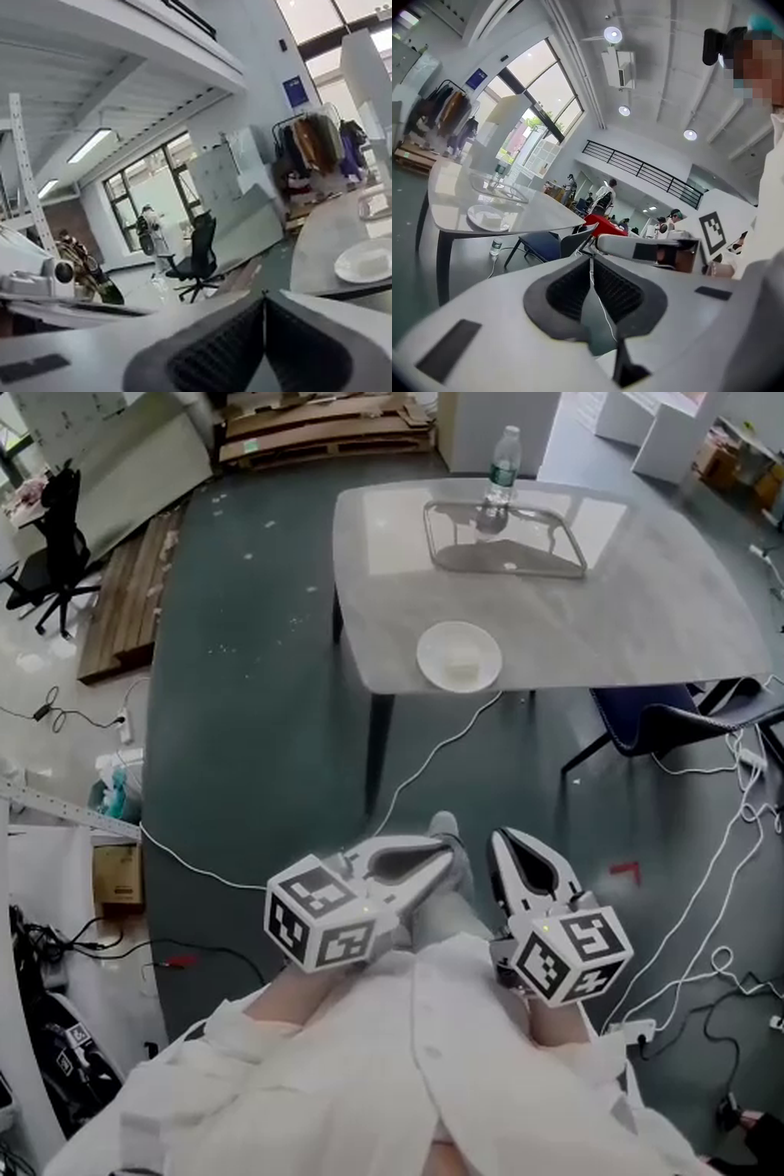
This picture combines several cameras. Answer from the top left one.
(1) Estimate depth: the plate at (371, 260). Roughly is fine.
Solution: 0.3 m
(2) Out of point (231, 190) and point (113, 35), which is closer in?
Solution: Point (113, 35)
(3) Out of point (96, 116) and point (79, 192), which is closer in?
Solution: Point (96, 116)
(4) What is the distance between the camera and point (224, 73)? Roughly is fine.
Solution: 2.9 m
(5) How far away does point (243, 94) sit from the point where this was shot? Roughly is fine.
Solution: 3.5 m
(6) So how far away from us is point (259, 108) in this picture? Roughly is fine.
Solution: 3.4 m
